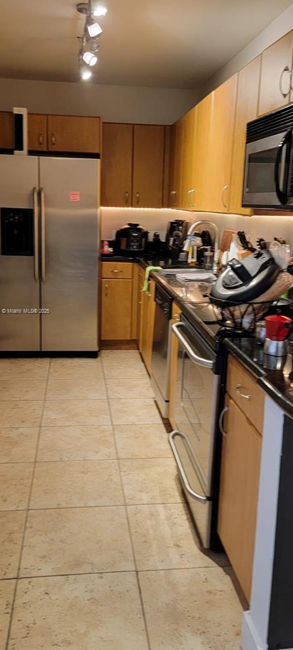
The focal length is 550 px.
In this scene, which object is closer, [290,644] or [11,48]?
[290,644]

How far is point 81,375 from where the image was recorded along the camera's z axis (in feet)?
14.8

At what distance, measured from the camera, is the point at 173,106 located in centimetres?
547

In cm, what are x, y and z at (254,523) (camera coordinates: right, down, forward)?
(33, 60, 167)

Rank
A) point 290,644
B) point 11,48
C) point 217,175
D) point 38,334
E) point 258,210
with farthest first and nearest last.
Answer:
point 38,334 → point 11,48 → point 217,175 → point 258,210 → point 290,644

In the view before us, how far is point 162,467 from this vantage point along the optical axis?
9.66 feet

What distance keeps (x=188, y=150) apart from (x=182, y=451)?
8.90 feet

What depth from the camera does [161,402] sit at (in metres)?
3.55

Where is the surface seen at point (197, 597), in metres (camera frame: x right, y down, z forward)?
(0.18, 0.98, 1.99)

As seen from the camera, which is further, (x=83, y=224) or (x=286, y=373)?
(x=83, y=224)

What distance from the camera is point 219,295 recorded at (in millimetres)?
2059

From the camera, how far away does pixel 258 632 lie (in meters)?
1.62

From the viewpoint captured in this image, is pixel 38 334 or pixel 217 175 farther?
pixel 38 334

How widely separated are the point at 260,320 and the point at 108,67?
3.43 meters

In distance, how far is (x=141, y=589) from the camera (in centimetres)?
202

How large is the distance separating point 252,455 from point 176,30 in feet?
9.92

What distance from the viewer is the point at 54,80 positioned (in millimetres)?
5183

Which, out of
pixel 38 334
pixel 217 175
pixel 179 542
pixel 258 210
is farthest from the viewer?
pixel 38 334

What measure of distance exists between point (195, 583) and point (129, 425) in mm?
1498

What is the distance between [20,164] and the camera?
14.9 feet

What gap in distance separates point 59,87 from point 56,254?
1.75 m

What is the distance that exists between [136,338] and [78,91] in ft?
8.12

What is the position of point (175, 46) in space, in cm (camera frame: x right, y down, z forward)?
(21, -203, 393)
